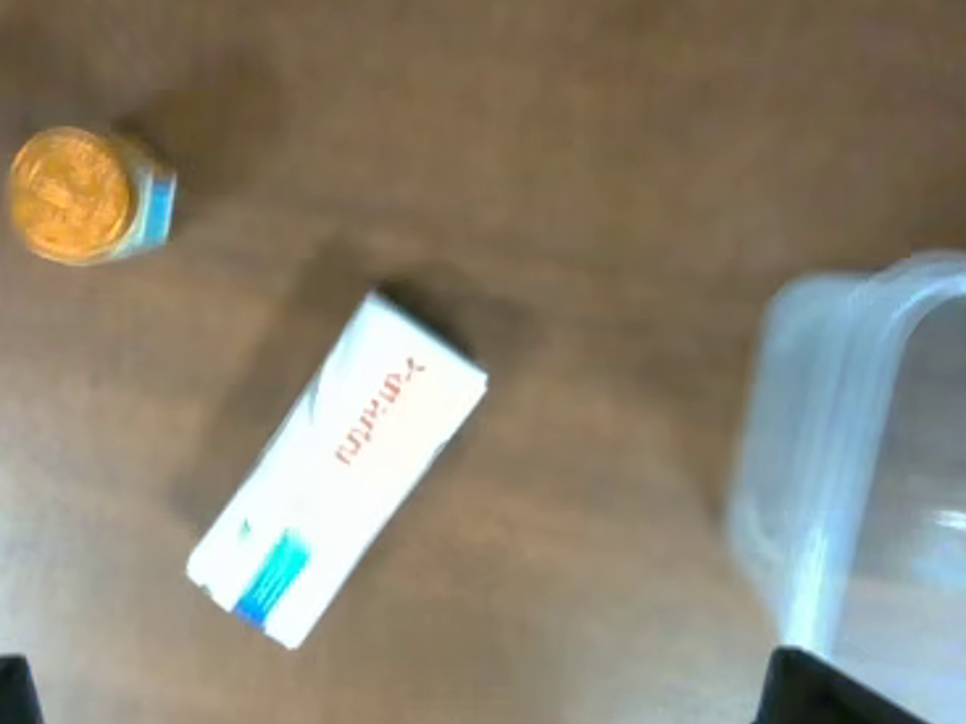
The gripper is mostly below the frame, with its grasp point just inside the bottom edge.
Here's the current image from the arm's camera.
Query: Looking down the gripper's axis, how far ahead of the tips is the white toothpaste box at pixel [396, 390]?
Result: About 19.3 cm along the axis.
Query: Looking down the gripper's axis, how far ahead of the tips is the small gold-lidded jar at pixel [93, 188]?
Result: About 19.3 cm along the axis.
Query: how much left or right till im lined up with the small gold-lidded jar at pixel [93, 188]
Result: Maybe 9.7 cm to the left.
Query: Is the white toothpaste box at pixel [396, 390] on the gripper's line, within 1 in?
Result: No
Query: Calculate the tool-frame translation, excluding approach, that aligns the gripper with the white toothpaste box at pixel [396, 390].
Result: Go 0.4 cm to the left and 5.4 cm down.
